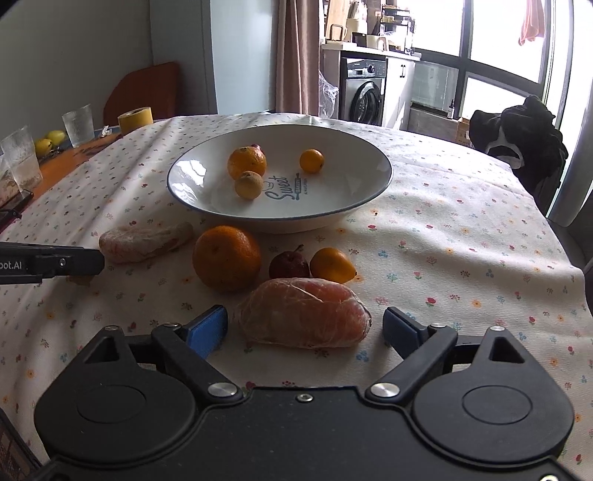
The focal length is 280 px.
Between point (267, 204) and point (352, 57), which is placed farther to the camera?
point (352, 57)

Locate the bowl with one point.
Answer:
(352, 199)

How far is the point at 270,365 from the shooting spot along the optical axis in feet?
0.44

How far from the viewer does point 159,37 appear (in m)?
0.88

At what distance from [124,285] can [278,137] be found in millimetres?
236

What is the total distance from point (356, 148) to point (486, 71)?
2585 mm

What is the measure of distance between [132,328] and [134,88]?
1265 millimetres

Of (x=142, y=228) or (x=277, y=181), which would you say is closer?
(x=142, y=228)

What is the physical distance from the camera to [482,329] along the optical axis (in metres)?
0.15

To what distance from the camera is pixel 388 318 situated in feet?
0.45

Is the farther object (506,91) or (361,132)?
(506,91)

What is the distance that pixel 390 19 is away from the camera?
189.9 cm

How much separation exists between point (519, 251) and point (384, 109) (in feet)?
6.85

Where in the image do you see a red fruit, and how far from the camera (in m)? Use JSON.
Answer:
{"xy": [288, 265], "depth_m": 0.167}

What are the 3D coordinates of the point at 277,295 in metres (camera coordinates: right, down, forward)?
(-0.014, 0.027, 0.144)

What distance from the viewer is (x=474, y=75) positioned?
1821 millimetres

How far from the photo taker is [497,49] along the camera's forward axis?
1518 millimetres

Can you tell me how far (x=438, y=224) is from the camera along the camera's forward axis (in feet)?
0.76

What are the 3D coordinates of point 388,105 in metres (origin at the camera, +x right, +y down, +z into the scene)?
(0.684, -1.130, 1.976)
